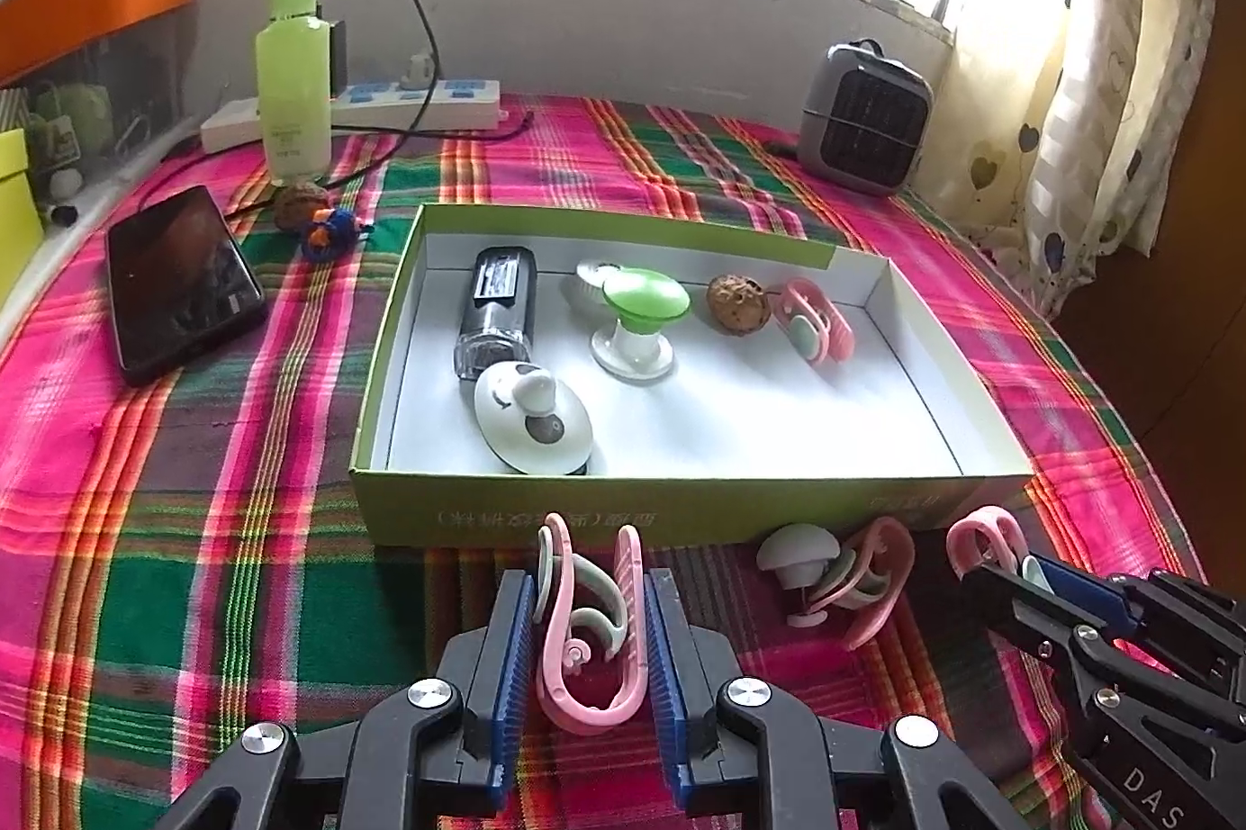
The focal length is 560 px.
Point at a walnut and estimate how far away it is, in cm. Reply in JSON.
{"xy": [739, 304], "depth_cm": 22.5}
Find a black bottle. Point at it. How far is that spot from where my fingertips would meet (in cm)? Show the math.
Where the fingertips would meet: pixel (584, 589), depth: about 13.1 cm
Black bottle: pixel (501, 307), depth: about 19.7 cm
Ahead = object depth - fingertip depth = 19.7 - 13.1 = 6.6 cm
Right of the fingertips: about -3.1 cm
Down from the fingertips: about -8.5 cm
Total distance = sqrt(ahead^2 + right^2 + down^2) = sqrt(6.6^2 + (-3.1)^2 + (-8.5)^2) = 11.2 cm
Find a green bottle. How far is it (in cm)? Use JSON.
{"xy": [295, 68], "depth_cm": 24.1}
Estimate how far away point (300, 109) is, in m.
0.261
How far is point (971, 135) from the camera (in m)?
0.529
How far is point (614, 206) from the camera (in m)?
0.314
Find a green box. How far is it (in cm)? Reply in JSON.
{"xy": [676, 505], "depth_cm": 14.9}
